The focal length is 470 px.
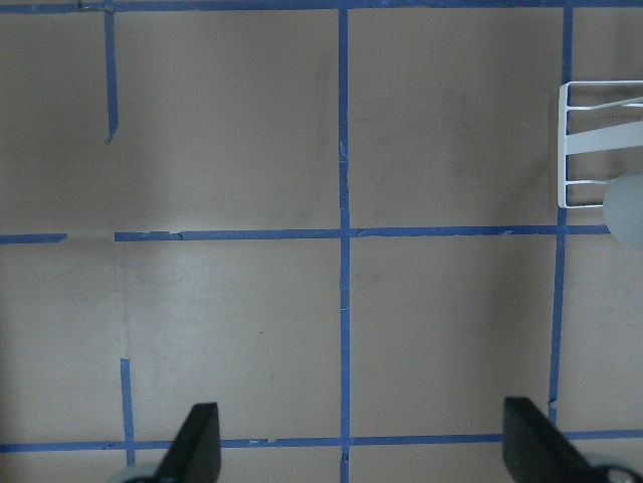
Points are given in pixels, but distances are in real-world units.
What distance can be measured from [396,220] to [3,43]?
450mm

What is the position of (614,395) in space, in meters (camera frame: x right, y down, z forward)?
(0.341, 0.178, 0.543)

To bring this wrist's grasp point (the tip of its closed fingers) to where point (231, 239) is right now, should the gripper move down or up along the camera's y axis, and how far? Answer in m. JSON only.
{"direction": "up", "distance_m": 0.062}

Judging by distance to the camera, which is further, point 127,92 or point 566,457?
point 127,92

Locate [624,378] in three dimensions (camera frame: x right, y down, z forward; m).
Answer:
(0.351, 0.157, 0.540)

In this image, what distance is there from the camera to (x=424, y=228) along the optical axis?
0.513 metres

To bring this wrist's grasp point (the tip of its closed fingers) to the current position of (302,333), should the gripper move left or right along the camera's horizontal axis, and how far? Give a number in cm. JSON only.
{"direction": "left", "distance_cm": 3.5}

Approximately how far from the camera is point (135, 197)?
502 millimetres

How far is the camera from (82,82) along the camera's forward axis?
48.5 centimetres

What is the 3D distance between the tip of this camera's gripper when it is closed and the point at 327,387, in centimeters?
38.9

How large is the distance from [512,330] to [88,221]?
485 mm

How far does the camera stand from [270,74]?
0.488 m

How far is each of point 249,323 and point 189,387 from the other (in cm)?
10.2

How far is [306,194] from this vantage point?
50.6 centimetres

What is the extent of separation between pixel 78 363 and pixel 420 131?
457 millimetres

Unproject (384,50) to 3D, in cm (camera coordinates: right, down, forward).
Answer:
(6.4, -20.1, 48.7)

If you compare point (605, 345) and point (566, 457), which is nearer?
point (566, 457)

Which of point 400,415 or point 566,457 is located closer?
point 566,457

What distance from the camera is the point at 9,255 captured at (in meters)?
0.507

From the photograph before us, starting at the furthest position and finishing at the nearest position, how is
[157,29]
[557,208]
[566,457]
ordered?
[557,208] > [157,29] > [566,457]

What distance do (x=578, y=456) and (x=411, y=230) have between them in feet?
1.339

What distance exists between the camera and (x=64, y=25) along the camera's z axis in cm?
47.7

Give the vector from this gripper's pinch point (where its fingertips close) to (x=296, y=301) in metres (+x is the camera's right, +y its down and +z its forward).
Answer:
(-0.041, 0.007, 0.360)

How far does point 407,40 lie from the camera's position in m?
0.486

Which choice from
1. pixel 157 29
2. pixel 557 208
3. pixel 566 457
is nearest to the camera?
pixel 566 457

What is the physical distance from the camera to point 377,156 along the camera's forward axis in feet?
1.646

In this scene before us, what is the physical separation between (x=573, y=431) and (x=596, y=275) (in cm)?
18.7
